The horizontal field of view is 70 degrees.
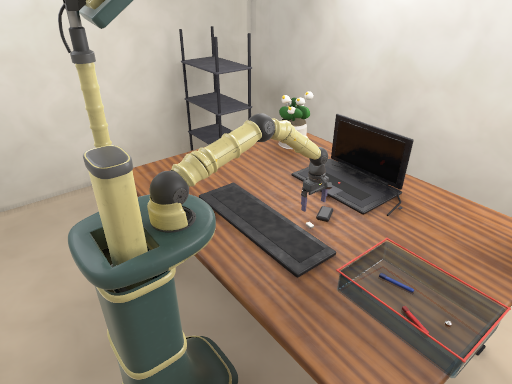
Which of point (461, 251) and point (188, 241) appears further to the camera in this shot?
point (461, 251)

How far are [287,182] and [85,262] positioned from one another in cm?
120.8

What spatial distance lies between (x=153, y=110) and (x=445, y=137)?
8.316 feet

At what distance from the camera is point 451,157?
8.430 ft

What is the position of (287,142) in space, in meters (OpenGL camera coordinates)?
(0.114, 0.180, -1.330)

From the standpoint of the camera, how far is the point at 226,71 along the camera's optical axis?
295.2 cm

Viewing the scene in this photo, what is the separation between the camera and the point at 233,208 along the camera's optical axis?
172.0 cm

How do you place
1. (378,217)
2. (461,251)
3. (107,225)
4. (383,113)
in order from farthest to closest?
(383,113) → (378,217) → (461,251) → (107,225)

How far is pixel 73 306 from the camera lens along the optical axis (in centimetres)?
219.1

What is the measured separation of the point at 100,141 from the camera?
104.3 cm

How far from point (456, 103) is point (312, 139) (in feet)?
3.19

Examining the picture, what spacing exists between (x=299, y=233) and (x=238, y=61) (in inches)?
111.53

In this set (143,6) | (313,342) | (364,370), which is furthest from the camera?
(143,6)

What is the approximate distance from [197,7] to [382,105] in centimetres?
191.0

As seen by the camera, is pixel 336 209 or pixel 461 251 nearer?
pixel 461 251

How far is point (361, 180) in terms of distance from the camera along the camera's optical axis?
197.1cm

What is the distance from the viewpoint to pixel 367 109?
3.00m

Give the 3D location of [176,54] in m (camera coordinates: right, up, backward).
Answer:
(-0.746, 1.290, -3.435)

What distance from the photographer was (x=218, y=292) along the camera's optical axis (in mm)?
2290

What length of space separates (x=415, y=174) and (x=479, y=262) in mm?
1498

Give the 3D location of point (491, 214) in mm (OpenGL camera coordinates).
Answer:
(1112, -106, -1729)

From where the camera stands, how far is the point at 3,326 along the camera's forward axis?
6.779ft
